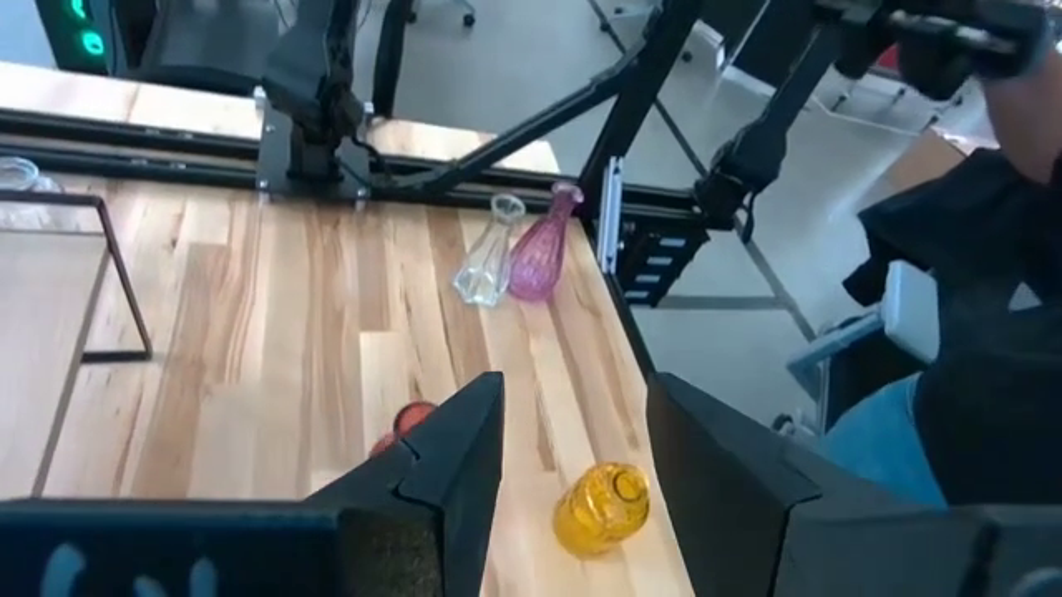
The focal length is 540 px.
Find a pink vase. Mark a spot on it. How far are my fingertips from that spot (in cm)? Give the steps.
Where the fingertips would meet: pixel (584, 397), depth ≈ 11.0 cm
Pink vase: pixel (540, 246), depth ≈ 62.0 cm
Forward = object depth − fingertip depth = 62.0 − 11.0 = 51.0 cm
Right of the fingertips ≈ -0.4 cm
Down from the fingertips ≈ -8.5 cm
Distance = √(forward² + right² + down²) = √(51.0² + (-0.4)² + (-8.5)²) = 51.7 cm
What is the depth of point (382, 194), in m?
0.68
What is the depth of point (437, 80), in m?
2.62
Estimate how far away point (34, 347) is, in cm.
30.1
